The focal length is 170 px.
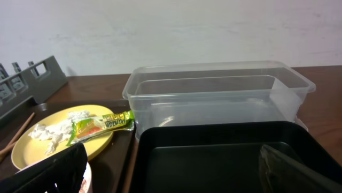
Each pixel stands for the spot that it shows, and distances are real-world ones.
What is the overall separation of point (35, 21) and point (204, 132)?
64.0 centimetres

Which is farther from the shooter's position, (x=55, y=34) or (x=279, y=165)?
(x=55, y=34)

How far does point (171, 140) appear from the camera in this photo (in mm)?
312

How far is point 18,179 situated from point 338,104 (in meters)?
0.552

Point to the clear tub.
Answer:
(213,96)

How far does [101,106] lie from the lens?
41.7cm

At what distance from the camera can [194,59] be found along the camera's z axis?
592 millimetres

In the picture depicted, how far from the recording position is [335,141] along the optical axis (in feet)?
0.998

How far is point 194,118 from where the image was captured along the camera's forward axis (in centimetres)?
31.0

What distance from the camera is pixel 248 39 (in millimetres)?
547

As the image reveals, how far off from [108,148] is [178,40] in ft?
1.291

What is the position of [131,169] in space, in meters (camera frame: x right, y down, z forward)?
(-0.063, 0.122, 0.283)

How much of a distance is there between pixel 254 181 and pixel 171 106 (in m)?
0.166

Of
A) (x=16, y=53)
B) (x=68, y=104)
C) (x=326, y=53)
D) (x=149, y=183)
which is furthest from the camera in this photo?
(x=16, y=53)

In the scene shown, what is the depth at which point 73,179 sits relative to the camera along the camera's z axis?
8.8cm

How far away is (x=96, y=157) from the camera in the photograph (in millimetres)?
306

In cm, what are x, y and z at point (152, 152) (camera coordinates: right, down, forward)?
(-3.0, 10.1, 30.9)

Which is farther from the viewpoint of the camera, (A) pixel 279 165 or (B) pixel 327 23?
(B) pixel 327 23
